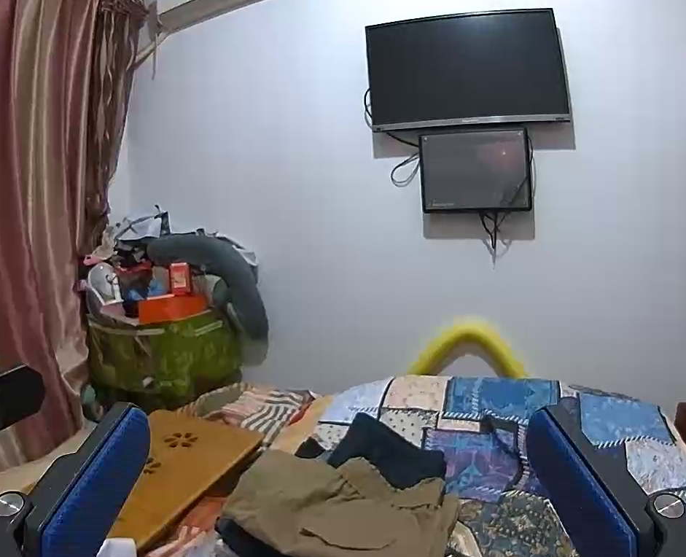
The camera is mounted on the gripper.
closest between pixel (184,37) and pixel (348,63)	pixel (348,63)
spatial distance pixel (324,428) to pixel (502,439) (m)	0.4
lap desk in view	yes
